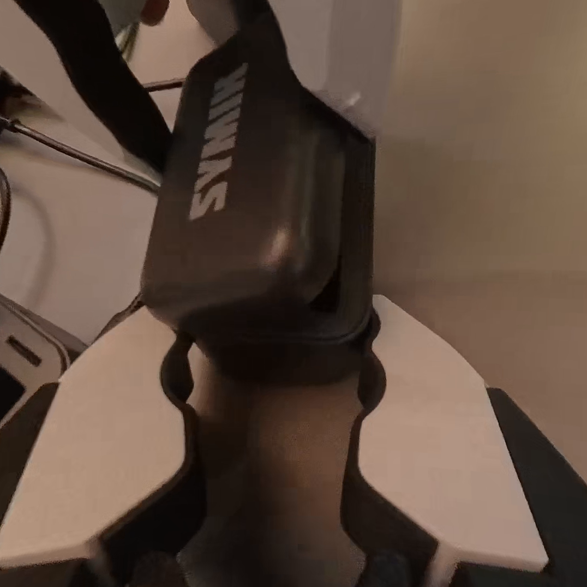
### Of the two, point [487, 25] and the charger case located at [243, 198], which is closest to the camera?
the charger case located at [243, 198]

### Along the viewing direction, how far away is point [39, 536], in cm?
roughly 5.8 cm

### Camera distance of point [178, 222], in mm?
roughly 94 mm

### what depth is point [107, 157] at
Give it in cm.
roughly 19.8 cm

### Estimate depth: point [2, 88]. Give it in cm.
roughly 21.2 cm

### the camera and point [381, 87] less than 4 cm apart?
no

